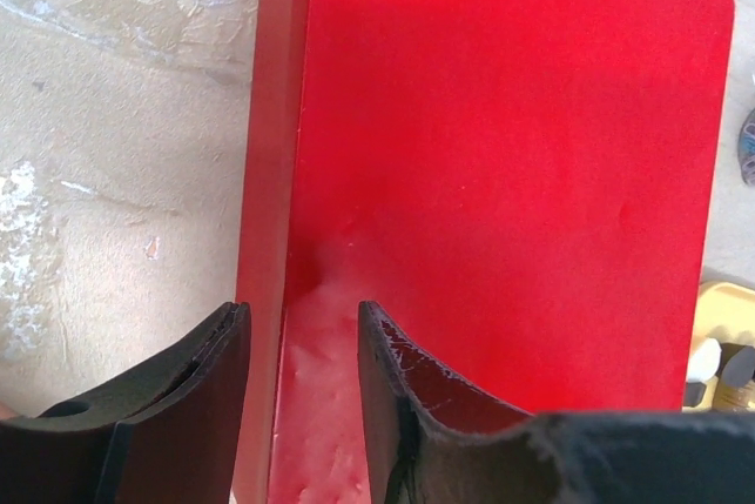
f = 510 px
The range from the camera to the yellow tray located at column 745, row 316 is 368 mm.
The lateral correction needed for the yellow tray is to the right.
